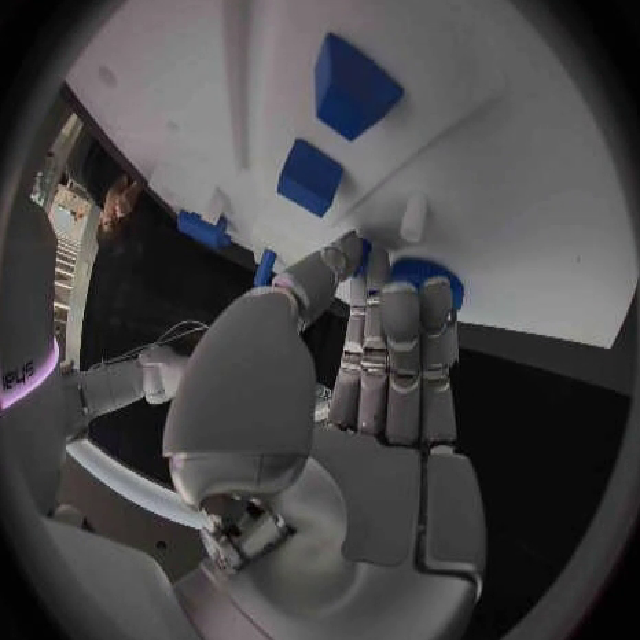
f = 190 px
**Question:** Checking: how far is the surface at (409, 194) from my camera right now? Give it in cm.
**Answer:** 6.8 cm.

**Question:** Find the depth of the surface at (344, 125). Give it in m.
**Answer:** 0.032 m.

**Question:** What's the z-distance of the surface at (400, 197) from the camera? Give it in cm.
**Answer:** 7.2 cm.

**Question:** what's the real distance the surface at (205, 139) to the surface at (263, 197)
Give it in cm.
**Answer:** 5.2 cm.

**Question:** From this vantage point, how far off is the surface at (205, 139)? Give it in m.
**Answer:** 0.071 m.

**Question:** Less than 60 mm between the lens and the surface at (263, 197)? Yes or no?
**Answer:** No.

